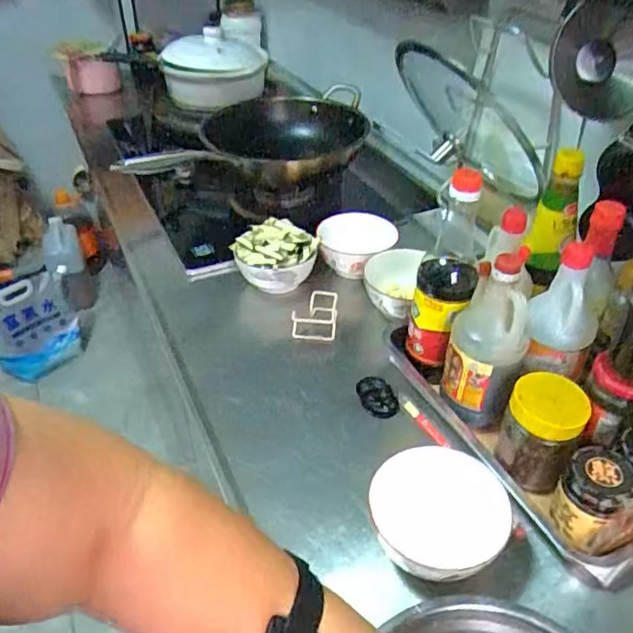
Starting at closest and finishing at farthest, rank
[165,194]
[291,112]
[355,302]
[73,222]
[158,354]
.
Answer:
1. [355,302]
2. [291,112]
3. [165,194]
4. [158,354]
5. [73,222]

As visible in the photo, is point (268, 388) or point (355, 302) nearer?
point (268, 388)

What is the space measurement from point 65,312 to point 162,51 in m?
1.063

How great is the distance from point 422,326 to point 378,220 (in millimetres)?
320

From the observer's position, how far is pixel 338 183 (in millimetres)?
1174

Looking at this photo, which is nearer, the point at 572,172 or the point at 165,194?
the point at 572,172

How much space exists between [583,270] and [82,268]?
209.6cm

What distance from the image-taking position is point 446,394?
0.727m

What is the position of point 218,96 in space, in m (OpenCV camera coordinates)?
(-0.230, -0.517, 1.392)

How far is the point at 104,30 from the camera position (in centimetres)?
190.4

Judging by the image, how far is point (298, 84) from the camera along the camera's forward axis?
1791 mm

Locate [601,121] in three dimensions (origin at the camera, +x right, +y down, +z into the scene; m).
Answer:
(0.367, -0.251, 0.745)

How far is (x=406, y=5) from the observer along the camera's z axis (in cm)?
110.4

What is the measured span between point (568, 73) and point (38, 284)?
70.81 inches

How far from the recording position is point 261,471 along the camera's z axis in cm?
68.4

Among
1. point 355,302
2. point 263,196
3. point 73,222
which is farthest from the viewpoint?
point 73,222

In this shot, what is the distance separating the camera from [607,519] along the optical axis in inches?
21.76

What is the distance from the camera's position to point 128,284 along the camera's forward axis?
2.110 metres

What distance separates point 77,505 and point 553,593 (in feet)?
1.627

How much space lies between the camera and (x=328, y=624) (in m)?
0.348

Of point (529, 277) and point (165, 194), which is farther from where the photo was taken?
point (165, 194)

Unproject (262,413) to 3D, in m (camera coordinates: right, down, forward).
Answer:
(-0.069, 0.126, 0.766)

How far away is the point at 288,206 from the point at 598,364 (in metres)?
0.722
